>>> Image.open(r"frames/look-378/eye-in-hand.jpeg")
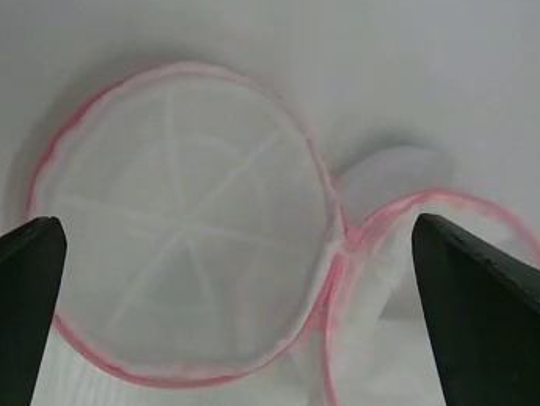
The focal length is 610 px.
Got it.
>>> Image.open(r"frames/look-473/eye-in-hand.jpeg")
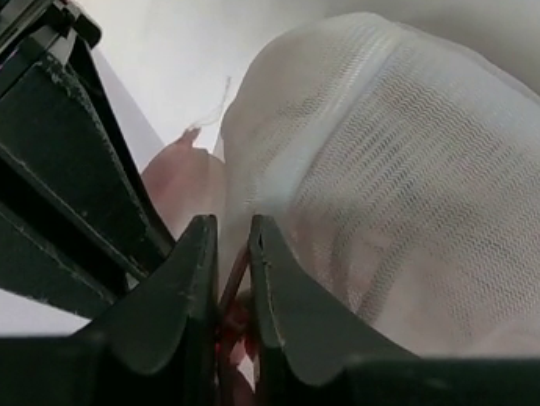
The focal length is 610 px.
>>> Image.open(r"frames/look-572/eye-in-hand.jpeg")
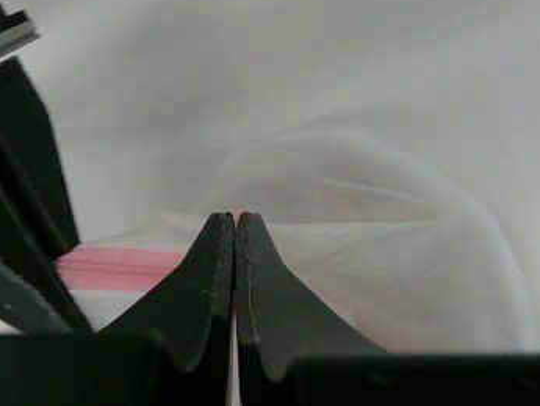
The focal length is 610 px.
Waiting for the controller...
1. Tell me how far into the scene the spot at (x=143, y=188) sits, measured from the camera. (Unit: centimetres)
The depth is 36.1 cm.
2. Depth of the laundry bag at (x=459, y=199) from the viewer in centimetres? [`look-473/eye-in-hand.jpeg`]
The depth is 15.9 cm.
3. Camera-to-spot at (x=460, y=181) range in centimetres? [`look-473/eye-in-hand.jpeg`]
Depth: 15.8 cm.
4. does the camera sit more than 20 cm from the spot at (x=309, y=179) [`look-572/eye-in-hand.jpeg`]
Yep
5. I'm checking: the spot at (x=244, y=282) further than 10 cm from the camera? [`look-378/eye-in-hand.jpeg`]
Yep
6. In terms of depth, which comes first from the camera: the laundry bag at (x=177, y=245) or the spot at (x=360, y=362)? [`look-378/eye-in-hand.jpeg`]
The laundry bag at (x=177, y=245) is closer to the camera.
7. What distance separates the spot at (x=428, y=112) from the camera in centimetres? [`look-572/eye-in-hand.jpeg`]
Its depth is about 26.7 cm.
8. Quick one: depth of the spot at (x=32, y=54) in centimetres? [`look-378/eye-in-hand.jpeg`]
It's 25.7 cm away.
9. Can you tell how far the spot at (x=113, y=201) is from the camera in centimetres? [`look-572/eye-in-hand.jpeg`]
About 37.6 cm from the camera.
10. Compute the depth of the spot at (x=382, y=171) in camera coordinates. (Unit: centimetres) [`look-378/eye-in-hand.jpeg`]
Somewhere near 37.1 cm.
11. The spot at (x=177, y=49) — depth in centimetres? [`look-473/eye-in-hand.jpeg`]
Looks like 41.2 cm.
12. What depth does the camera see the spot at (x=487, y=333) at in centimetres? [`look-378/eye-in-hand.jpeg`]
Estimated at 10.9 cm.
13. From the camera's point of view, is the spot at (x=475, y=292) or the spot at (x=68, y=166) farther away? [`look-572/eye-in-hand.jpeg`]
The spot at (x=68, y=166) is the more distant one.
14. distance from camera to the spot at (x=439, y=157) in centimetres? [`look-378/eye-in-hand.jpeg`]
About 40.2 cm from the camera.
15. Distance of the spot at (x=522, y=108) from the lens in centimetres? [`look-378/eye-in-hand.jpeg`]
Around 48.7 cm.
